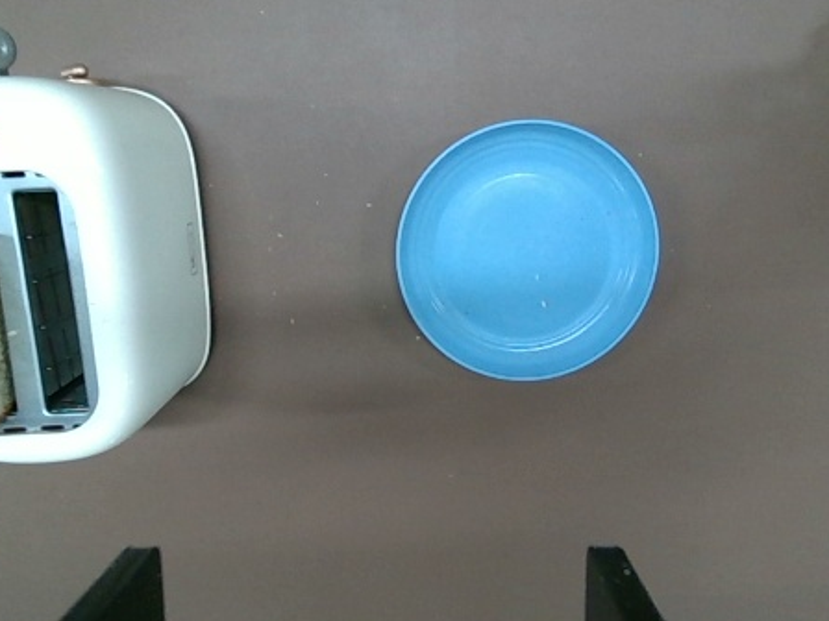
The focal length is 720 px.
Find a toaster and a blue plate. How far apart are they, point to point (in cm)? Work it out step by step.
Toaster: pixel (76, 172), depth ≈ 38.8 cm
Blue plate: pixel (530, 228), depth ≈ 55.3 cm
Offset across the image ≈ 27.1 cm
Depth offset = 55.3 − 38.8 = 16.5 cm
Distance = √(offset across the image² + depth offset²) = √(27.1² + 16.5²) = 31.7 cm
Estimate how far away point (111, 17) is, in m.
0.522
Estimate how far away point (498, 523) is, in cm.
60.9
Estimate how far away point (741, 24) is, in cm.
53.3
